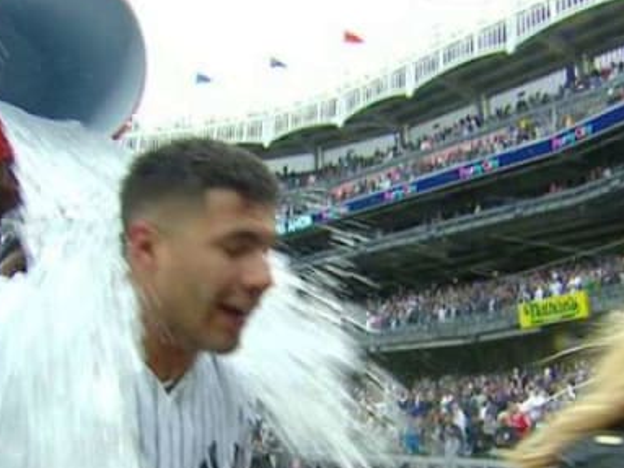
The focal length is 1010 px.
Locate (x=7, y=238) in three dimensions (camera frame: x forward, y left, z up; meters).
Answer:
(1.98, 0.60, -0.01)

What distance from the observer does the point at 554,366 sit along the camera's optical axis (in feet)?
85.7

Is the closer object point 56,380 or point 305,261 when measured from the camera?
point 56,380

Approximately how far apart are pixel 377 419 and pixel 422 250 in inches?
1339

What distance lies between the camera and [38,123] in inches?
81.0

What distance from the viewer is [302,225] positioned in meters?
3.31

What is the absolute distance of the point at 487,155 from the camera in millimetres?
35275

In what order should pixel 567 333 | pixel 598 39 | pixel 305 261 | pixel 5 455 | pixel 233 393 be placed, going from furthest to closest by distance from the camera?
pixel 598 39, pixel 567 333, pixel 305 261, pixel 233 393, pixel 5 455

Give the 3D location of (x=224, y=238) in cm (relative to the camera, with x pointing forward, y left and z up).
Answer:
(169, 15, -1)

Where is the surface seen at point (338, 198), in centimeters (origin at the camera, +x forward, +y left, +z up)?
(3942, -97, 137)

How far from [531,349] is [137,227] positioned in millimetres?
31624

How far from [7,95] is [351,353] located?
95 centimetres

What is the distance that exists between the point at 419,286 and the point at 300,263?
121 ft

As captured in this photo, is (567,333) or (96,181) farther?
(567,333)

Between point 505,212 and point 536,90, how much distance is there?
7291 mm

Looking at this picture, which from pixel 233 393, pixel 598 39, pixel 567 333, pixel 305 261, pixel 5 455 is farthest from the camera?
pixel 598 39

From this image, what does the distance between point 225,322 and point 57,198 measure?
0.41 meters

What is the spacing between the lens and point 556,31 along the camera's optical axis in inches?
1452

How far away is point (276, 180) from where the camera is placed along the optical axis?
1.76 meters

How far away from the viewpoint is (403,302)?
36013 mm

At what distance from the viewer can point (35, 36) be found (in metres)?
2.07

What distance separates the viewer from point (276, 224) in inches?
70.4

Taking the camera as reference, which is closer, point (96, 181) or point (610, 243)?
point (96, 181)
